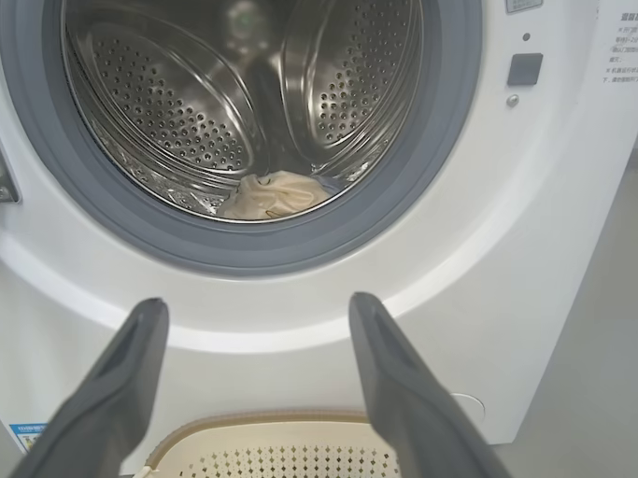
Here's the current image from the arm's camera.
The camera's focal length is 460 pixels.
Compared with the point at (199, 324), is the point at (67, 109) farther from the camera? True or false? false
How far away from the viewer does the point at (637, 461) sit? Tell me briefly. That's 58.4 cm.
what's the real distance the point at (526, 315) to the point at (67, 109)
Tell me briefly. Roughly 43.7 cm in a straight line.
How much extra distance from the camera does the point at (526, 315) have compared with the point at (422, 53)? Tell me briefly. The point at (526, 315) sits 10.7 cm further back.
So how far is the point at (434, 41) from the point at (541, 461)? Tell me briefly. It comes to 50.7 cm.
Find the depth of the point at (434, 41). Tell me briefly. I'd say 33.1 cm.
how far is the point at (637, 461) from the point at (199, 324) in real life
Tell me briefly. My estimate is 54.5 cm.
